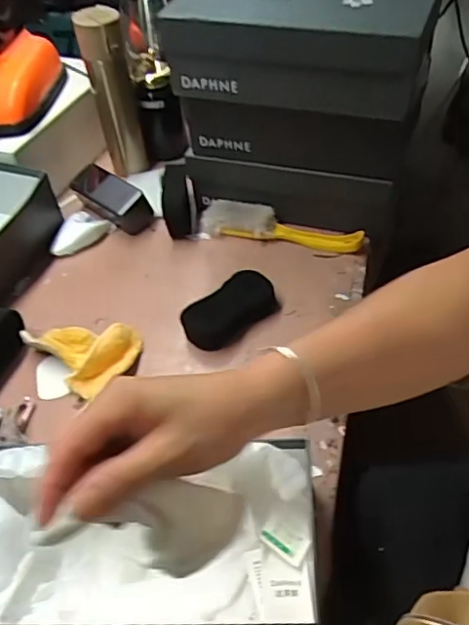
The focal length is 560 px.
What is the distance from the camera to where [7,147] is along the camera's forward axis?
83.3cm

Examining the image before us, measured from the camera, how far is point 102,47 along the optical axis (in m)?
0.81

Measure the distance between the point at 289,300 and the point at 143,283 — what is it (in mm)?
202

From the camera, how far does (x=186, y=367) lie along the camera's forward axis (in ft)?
2.22

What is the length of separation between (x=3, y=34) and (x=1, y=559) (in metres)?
0.72

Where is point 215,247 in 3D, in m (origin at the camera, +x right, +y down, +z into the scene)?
(-0.026, -0.093, 0.822)

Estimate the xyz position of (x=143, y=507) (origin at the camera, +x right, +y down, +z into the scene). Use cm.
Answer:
(-5.0, 10.8, 30.5)

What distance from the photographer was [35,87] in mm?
887

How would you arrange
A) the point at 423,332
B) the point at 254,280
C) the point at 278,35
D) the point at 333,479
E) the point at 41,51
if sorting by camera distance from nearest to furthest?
1. the point at 423,332
2. the point at 333,479
3. the point at 278,35
4. the point at 254,280
5. the point at 41,51

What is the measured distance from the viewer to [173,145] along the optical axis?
38.74 inches

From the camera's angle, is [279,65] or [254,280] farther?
[254,280]

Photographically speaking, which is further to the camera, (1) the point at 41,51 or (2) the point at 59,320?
(1) the point at 41,51

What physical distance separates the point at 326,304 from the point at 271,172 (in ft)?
0.68

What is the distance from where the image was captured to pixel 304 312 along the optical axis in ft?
2.33

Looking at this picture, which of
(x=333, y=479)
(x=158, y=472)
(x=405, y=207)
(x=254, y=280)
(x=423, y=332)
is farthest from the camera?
(x=405, y=207)

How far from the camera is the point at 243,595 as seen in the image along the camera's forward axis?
0.47 meters

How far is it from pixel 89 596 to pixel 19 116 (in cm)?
68.4

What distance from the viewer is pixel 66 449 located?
28.8 cm

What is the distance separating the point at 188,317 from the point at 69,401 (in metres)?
0.17

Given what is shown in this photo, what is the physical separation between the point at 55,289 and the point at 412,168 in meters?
0.71

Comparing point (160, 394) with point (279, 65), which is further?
point (279, 65)

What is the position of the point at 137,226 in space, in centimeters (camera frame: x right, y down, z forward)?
(-14.2, -12.6, 85.0)

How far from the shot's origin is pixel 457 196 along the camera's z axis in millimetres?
1099
